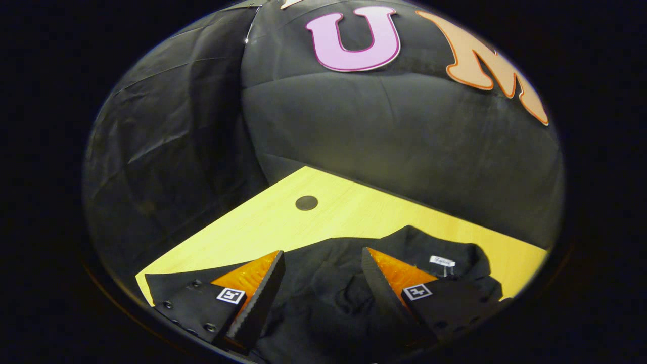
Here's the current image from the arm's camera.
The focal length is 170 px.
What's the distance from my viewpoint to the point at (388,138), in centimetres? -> 32.8 cm.
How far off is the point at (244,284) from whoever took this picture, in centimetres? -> 8.4 cm.
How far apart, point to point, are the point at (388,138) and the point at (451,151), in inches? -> 5.9 in.
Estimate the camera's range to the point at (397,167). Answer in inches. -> 14.0 in.
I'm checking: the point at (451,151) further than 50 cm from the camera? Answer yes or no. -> No.
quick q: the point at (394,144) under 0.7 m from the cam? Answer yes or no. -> Yes.
